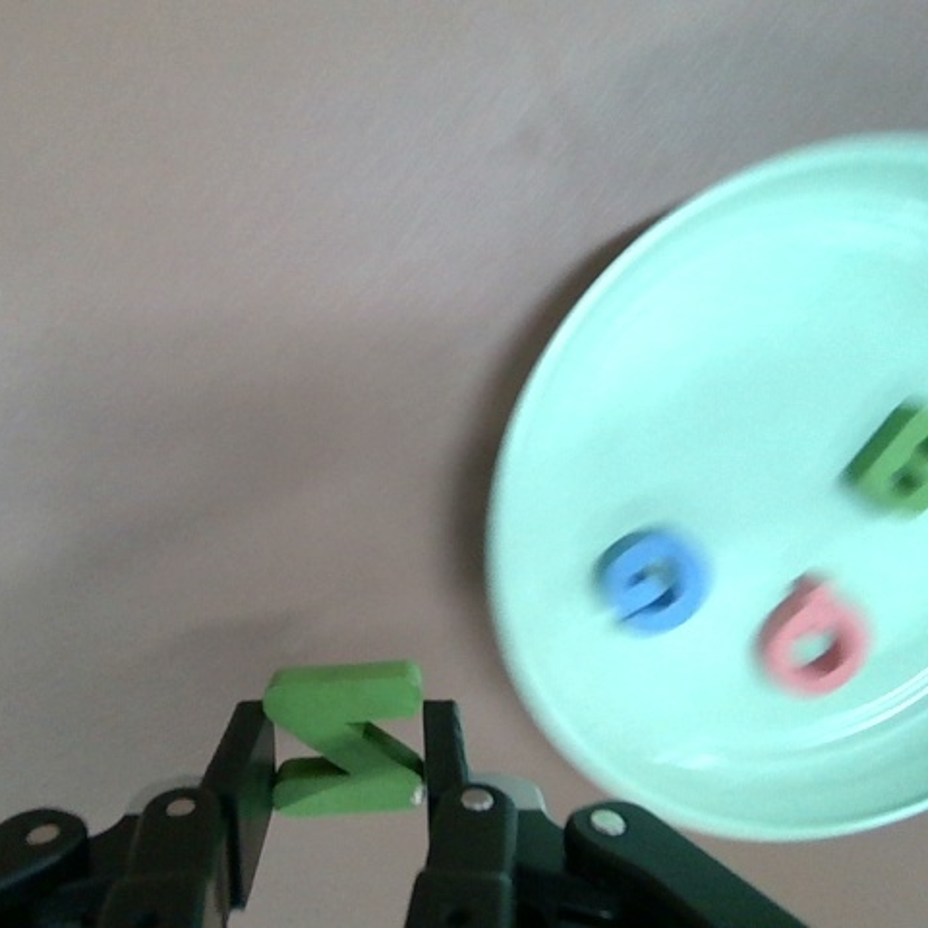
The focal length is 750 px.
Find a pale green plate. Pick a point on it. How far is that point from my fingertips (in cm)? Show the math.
Where the fingertips would meet: at (345, 739), depth ≈ 16.4 cm
Pale green plate: at (822, 290), depth ≈ 21.2 cm
Forward = object depth − fingertip depth = 21.2 − 16.4 = 4.8 cm
Right of the fingertips ≈ 13.3 cm
Down from the fingertips ≈ -11.0 cm
Total distance = √(forward² + right² + down²) = √(4.8² + 13.3² + (-11.0)²) = 17.9 cm
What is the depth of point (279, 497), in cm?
22.1
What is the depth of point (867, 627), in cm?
23.7
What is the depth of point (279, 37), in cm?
19.5
